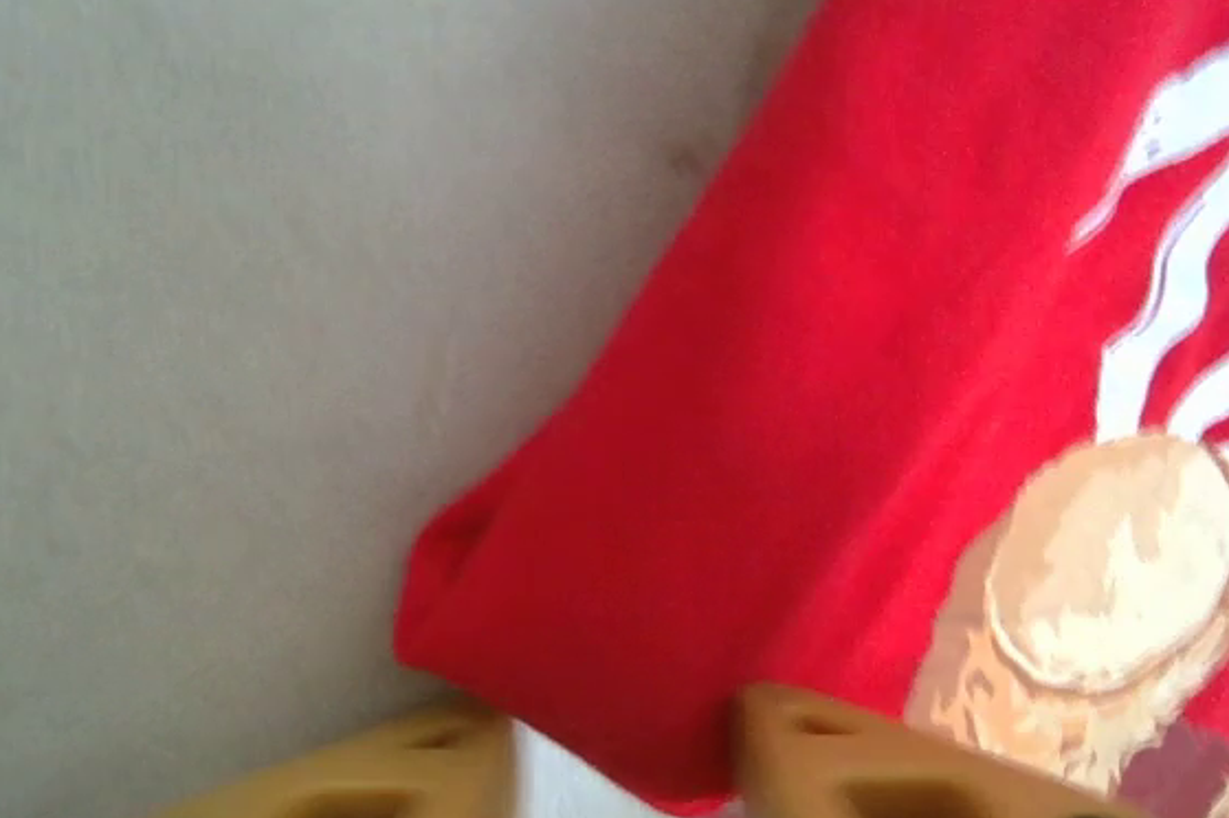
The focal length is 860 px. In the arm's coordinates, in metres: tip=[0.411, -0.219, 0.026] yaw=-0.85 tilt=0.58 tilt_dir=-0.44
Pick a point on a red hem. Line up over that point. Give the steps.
Red hem: pixel (645, 704)
Where the gripper would land: (620, 722)
Offset right in the picture ≈ -0.002 m
Offset up in the picture ≈ 0.007 m
Picture right, in the arm's axes = (cos(yaw), sin(yaw)) = (cos(-0.85), sin(-0.85)) = (0.660, -0.751)
Picture up, in the arm's axes = (-sin(yaw), cos(yaw)) = (0.751, 0.660)
Move = offset right × picture right + offset up × picture up = -0.002 × (0.660, -0.751) + 0.007 × (0.751, 0.660) = (0.004, 0.006) m
Target = tip + move = (0.411, -0.219) + (0.004, 0.006) = (0.415, -0.213) m
Distance to move = √(0.004² + 0.006²) = 0.007 m
Lined up before moving (within 0.02 m)? 0.007 < 0.02, so yes
